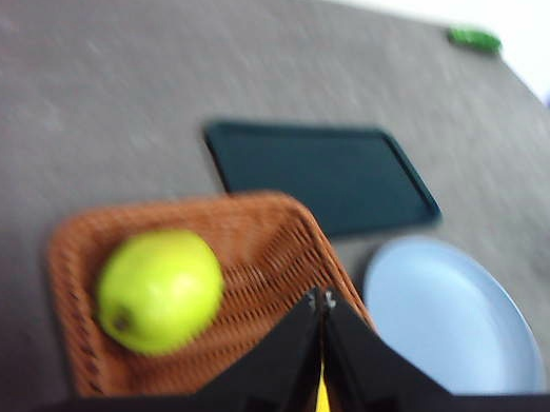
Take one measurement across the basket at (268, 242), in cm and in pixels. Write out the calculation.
Physical span ~ 20.1 cm
Opposite edges: (56, 309), (349, 279)
Span in the image = sqrt((349 - 56)**2 + (309 - 279)**2) = 295 px
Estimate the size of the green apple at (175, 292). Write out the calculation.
Physical span ~ 7.4 cm
Opposite edges: (97, 292), (221, 292)
Span in the image = 221 - 97 = 124 px
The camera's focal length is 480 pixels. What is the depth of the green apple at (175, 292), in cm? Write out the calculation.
Depth = focal length * physical span / span in the image = 480 * 7.4 / 124 = 28.6 cm
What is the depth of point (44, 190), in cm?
37.8
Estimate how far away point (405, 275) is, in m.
0.500
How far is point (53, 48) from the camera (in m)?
0.476
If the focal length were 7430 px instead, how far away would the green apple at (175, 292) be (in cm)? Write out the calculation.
Depth = focal length * physical span / span in the image = 7430 * 7.4 / 124 = 443.4 cm
